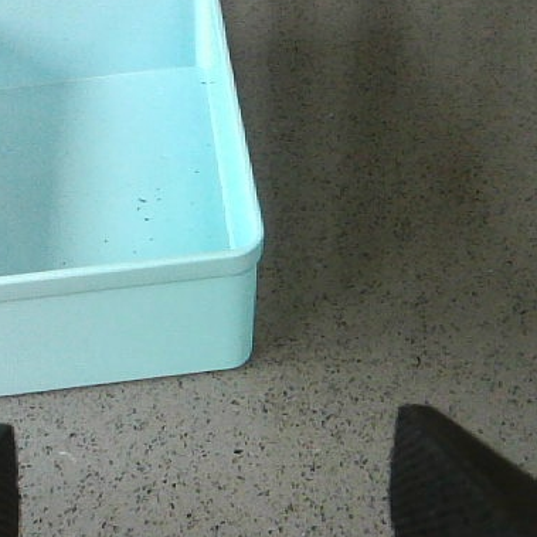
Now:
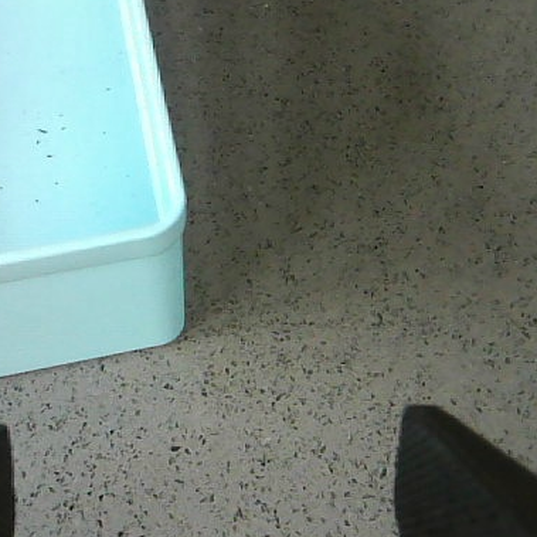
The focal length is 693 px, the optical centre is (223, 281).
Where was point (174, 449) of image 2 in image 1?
[237, 452]
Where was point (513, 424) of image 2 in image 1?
[533, 452]
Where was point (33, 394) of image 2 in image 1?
[122, 400]
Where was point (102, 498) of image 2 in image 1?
[175, 486]
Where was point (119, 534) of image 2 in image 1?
[188, 516]
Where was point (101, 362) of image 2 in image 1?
[179, 379]
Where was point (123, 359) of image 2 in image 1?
[198, 378]
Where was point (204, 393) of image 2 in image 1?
[265, 409]
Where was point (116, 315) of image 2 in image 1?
[200, 330]
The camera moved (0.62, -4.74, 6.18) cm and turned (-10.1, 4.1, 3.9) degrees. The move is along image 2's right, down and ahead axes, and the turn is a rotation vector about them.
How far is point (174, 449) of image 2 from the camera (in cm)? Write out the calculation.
Match in image 1: (237, 452)
Lens distortion: small
Corrected for the turn = (237, 452) rotated by (10.1, -4.1, -3.9) degrees = (195, 327)
Disparity in y = 327 - 449 = -122 px
Pixels from centre = 327 - 281 = 46 px
Depth = (focal length * move down - pixels from centre * move ahead) / disparity = (693 * (-4.74) - 46 * 6.18) / (-122) = (-3284.82 - 284.28) / (-122) = -3569.1 / (-122) = 29.3 cm
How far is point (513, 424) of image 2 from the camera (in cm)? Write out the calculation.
Match in image 1: (533, 452)
Lens distortion: small
Corrected for the turn = (533, 452) rotated by (10.1, -4.1, -3.9) degrees = (475, 305)
Disparity in y = 305 - 424 = -119 px
Pixels from centre = 305 - 281 = 24 px
Depth = (focal length * move down - pixels from centre * move ahead) / disparity = (693 * (-4.74) - 24 * 6.18) / (-119) = (-3284.82 - 148.32) / (-119) = -3433.14 / (-119) = 28.8 cm
